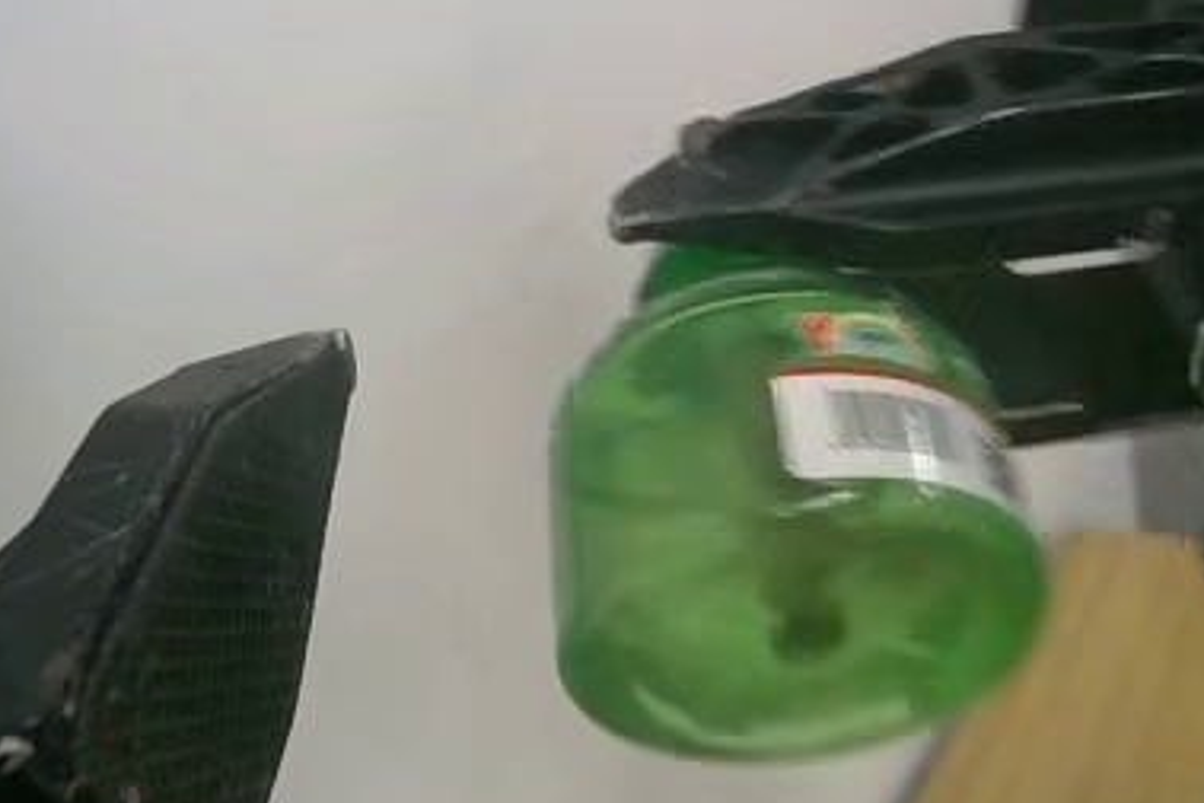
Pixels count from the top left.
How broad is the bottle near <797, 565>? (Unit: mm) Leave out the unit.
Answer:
41
